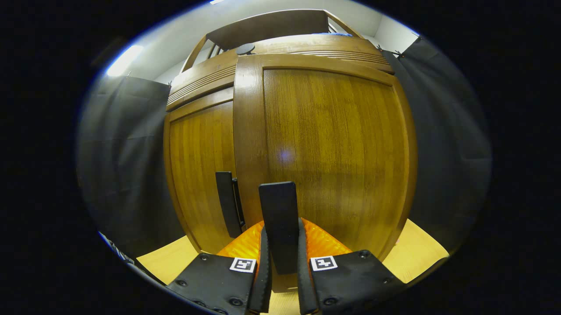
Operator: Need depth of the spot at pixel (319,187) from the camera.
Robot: 13.6 centimetres
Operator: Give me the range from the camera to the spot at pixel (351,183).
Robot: 13.5 centimetres
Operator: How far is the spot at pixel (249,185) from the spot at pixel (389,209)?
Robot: 18.1 centimetres
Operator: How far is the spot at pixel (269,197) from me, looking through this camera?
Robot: 9.7 centimetres
